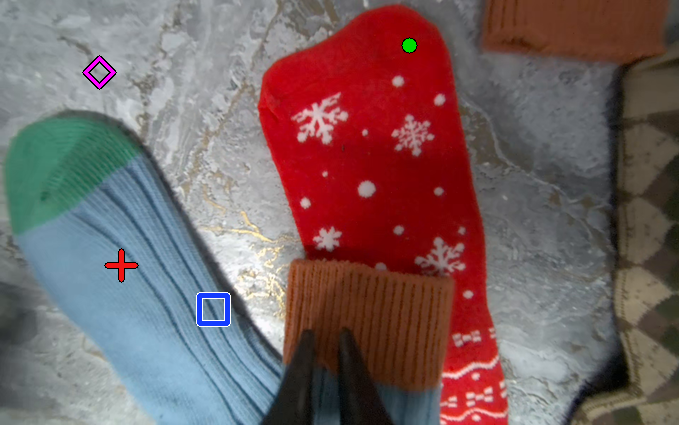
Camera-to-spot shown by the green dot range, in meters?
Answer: Around 0.098 m
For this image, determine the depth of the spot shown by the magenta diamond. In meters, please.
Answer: Around 0.106 m
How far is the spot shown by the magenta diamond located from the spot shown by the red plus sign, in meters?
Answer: Around 0.083 m
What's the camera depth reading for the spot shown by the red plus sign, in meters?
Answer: Around 0.117 m
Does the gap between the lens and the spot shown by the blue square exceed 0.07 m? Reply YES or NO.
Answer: YES
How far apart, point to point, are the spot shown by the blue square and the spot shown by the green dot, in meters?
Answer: Around 0.145 m
